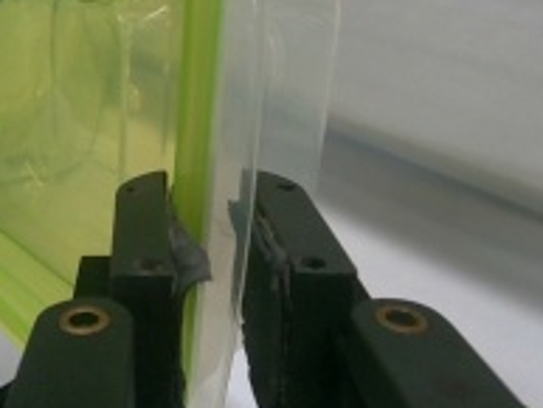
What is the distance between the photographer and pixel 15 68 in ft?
0.557

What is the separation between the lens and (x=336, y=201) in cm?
31.1

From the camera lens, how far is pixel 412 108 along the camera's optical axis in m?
0.323

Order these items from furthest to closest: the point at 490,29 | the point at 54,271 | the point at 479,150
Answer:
the point at 490,29, the point at 479,150, the point at 54,271

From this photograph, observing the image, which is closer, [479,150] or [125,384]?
[125,384]

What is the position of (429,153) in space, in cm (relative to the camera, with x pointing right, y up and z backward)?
(7.2, 2.4, -30.5)

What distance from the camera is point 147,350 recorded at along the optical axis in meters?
0.073

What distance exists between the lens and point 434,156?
0.997 ft

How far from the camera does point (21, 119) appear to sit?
17.6cm

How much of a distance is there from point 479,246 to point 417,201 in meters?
0.035

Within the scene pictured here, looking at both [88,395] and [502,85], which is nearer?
[88,395]

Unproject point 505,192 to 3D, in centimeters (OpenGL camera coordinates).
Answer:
(9.9, 0.5, -29.0)

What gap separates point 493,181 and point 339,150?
0.077 meters

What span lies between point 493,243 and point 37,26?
0.681 ft

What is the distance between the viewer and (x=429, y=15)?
367mm

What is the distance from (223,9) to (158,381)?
0.049 m

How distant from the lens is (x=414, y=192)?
0.306 metres

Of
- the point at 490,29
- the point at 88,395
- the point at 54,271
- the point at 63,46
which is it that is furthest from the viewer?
the point at 490,29

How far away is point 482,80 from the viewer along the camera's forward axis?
1.068 ft

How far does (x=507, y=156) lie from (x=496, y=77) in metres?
0.053

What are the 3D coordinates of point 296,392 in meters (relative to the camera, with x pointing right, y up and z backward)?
(0.003, -0.024, -0.080)

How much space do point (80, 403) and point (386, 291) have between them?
231 mm

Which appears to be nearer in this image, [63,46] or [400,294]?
[63,46]
